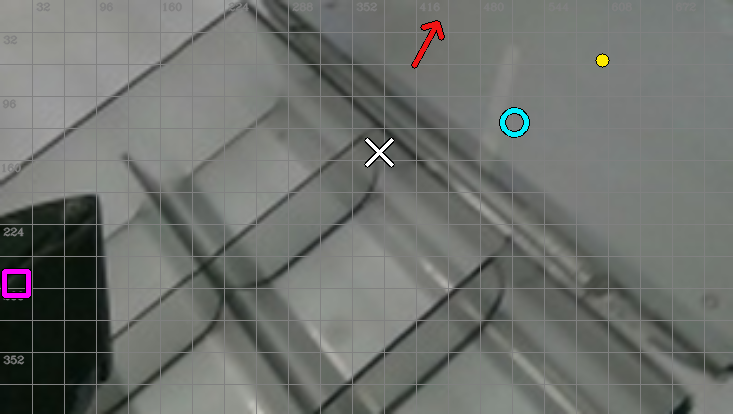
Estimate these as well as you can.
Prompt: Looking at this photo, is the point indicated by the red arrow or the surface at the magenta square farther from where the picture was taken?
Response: the point indicated by the red arrow

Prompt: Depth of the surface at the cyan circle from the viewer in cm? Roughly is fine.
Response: 25 cm

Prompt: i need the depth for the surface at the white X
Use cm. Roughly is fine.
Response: 26 cm

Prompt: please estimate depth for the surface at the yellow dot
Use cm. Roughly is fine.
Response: 25 cm

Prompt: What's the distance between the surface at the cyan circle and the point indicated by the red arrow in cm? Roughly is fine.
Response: 6 cm

